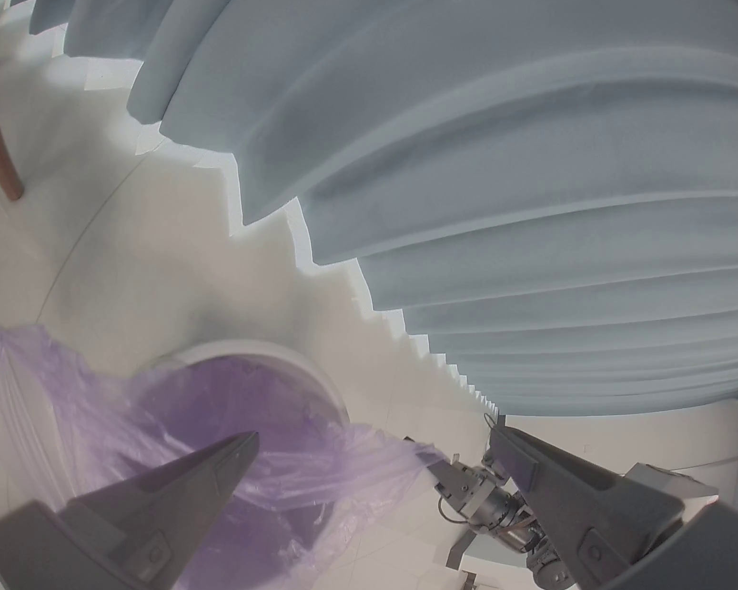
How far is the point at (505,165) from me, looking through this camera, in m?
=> The camera sees the point at (505,165) at a depth of 0.280 metres.
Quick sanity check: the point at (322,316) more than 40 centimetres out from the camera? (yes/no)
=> Yes.
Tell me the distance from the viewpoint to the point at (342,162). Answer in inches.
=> The distance between the lens and the point at (342,162) is 10.5 inches.
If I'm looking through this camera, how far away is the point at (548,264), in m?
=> From where the picture was taken, the point at (548,264) is about 0.393 metres away.
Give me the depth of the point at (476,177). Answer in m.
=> The camera is separated from the point at (476,177) by 0.306 metres.
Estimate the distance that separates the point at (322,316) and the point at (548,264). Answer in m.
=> Between the point at (322,316) and the point at (548,264), the distance is 0.467 metres.
